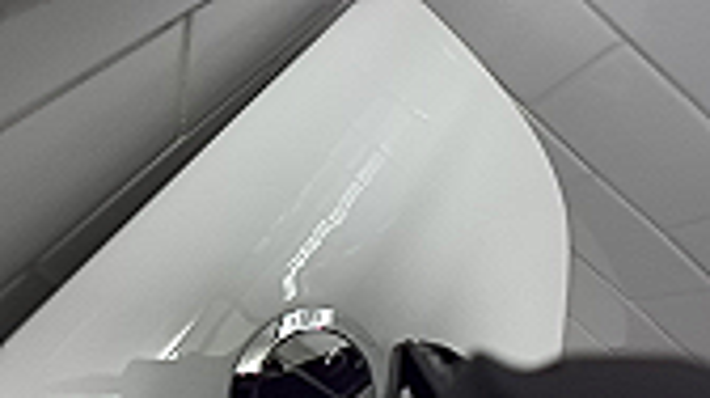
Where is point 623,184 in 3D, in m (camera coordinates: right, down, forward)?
(0.226, -0.021, 0.310)

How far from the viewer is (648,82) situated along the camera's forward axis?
25.7 cm

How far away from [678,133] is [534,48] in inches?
4.60

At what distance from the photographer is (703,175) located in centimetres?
27.4

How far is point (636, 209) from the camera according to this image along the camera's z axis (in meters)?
0.318

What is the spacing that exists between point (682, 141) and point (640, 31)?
0.087 meters

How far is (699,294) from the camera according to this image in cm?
33.6

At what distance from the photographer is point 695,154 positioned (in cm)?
26.9

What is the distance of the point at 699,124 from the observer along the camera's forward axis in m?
0.257

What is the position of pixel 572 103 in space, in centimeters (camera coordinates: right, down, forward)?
(17.3, -8.3, 29.2)

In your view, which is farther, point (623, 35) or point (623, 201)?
point (623, 201)

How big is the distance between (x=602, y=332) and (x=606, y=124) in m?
0.274

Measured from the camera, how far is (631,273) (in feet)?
1.182

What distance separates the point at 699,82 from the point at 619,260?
0.582ft

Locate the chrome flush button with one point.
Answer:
(302, 340)

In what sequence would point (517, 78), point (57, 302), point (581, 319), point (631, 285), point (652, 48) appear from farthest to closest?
1. point (581, 319)
2. point (631, 285)
3. point (517, 78)
4. point (652, 48)
5. point (57, 302)

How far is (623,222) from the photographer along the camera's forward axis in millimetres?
331

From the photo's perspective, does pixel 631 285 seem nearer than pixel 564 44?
No
